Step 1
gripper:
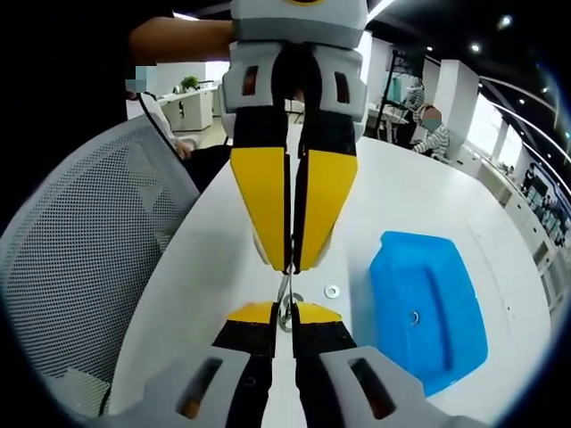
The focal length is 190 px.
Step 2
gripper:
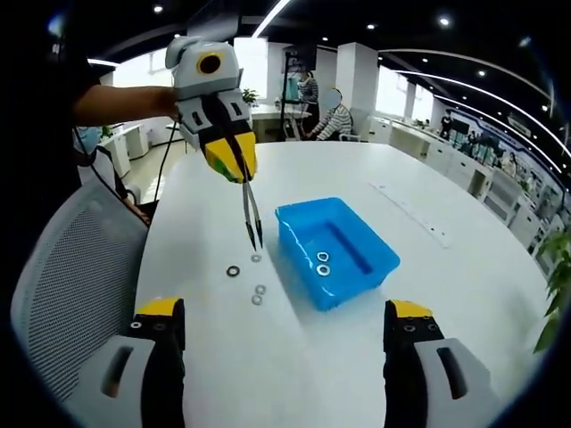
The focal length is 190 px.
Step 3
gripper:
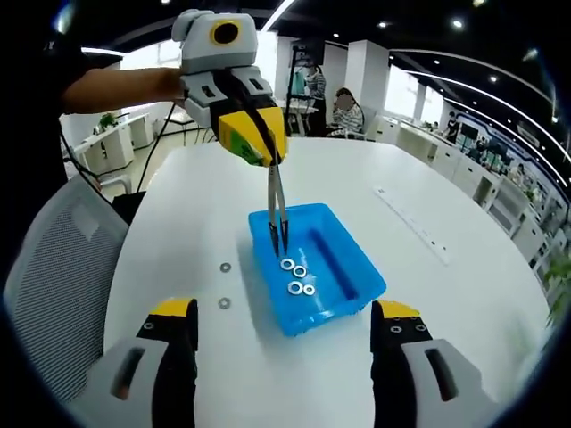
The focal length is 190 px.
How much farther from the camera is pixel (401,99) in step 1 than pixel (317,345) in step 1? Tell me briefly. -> Around 1.169 metres deeper.
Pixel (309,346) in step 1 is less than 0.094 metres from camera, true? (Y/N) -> Y
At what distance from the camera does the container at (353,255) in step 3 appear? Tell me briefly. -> Estimated at 0.227 metres.
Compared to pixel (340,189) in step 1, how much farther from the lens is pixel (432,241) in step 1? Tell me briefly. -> Just about 0.110 metres.
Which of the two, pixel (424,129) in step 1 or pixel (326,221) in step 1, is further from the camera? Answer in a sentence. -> Pixel (424,129) in step 1 is further.
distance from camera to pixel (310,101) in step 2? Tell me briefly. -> Roughly 1.784 metres from the viewpoint.
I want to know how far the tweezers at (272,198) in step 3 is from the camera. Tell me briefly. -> Approximately 0.137 metres.
